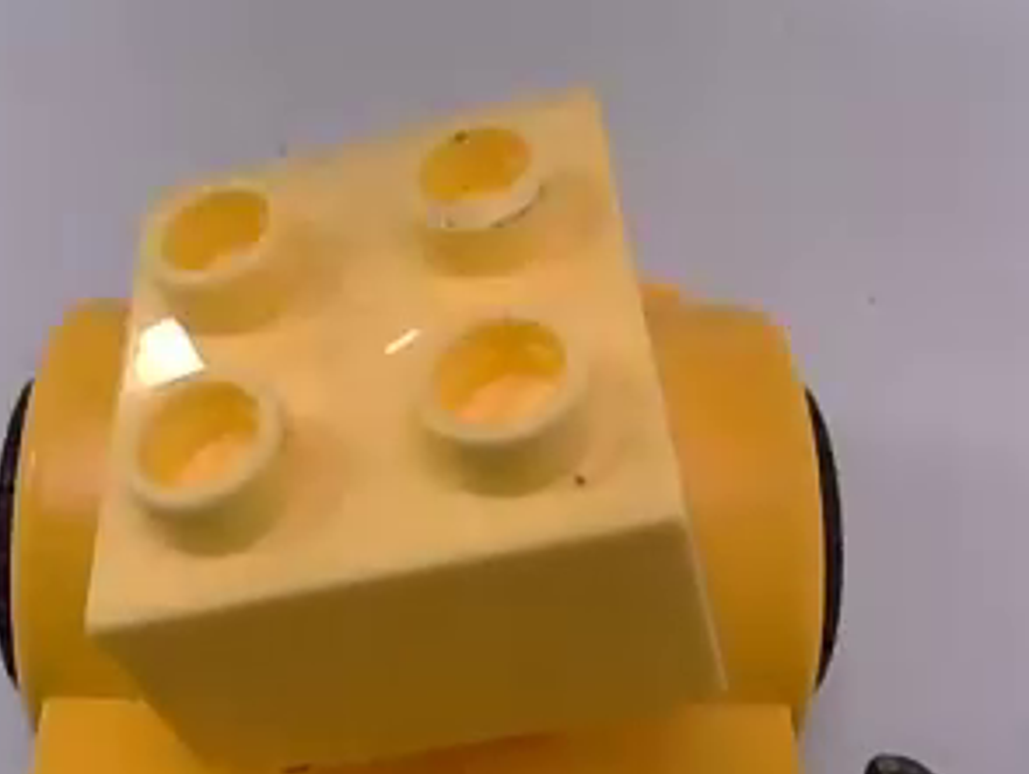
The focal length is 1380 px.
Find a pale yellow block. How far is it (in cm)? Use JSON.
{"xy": [372, 551], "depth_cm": 7.2}
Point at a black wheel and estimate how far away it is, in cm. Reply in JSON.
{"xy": [5, 499], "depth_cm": 9.9}
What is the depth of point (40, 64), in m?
0.177
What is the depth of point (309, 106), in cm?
17.0
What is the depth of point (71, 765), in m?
0.087
